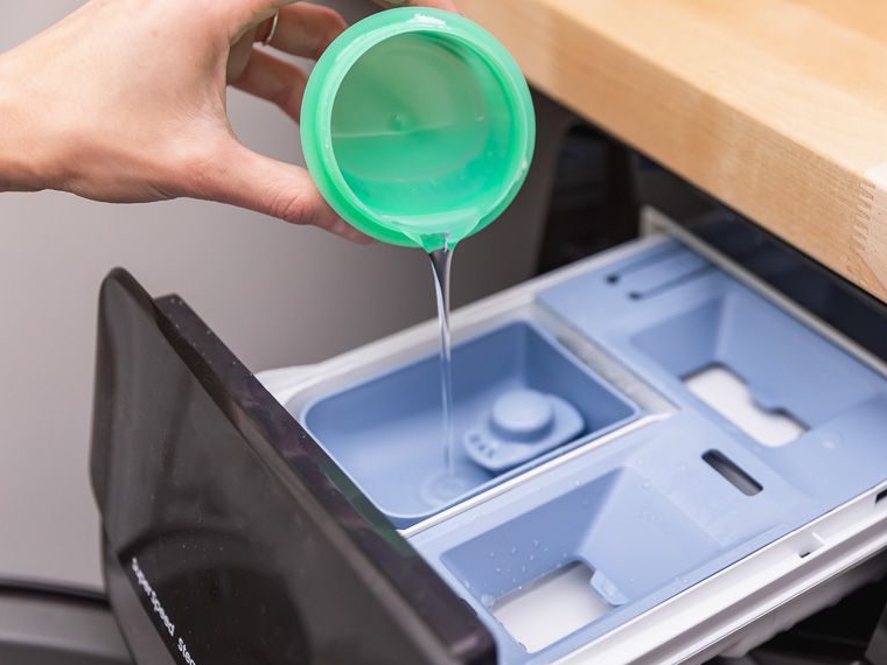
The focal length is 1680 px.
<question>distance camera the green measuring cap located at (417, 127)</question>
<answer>463 millimeters.</answer>
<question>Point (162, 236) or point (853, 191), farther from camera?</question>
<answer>Point (162, 236).</answer>
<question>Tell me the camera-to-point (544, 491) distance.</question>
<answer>455 millimeters.</answer>
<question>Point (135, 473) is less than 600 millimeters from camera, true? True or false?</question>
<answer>True.</answer>
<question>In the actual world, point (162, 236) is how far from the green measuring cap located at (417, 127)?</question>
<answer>145 millimeters.</answer>
